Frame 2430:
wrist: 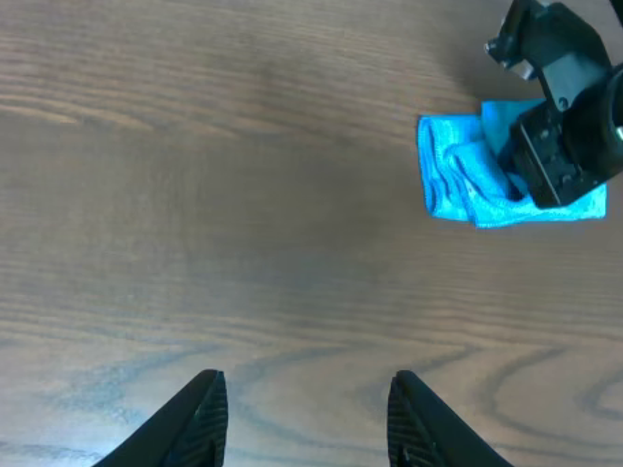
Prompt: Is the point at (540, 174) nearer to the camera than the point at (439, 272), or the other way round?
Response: point at (540, 174)

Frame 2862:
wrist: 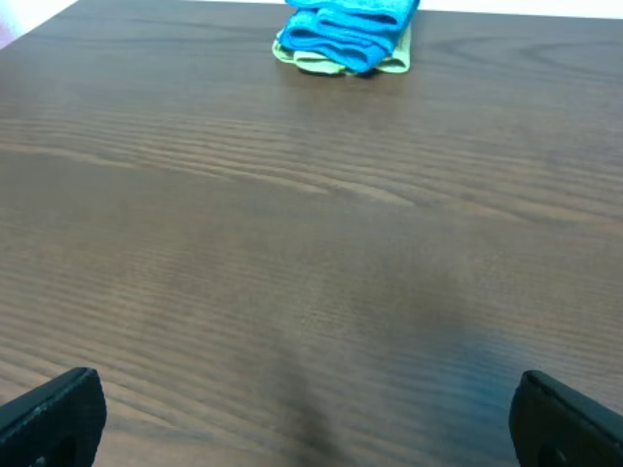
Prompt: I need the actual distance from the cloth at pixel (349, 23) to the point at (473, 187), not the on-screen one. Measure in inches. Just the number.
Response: 8.0

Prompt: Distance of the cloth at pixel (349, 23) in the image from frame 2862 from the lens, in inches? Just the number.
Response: 16.3

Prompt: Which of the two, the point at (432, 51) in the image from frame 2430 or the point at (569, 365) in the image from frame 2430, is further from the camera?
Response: point at (432, 51) in the image from frame 2430

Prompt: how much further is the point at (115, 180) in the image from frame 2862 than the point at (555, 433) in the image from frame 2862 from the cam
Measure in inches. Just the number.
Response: 10.6

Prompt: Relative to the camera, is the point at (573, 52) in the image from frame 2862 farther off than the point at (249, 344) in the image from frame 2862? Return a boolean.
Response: True

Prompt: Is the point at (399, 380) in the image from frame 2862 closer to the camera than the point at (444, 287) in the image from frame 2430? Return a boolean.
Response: True

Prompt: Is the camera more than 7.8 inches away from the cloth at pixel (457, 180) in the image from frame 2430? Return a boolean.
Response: True

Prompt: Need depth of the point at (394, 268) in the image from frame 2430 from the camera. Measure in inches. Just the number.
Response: 15.0

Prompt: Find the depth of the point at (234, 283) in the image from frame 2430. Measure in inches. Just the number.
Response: 13.9

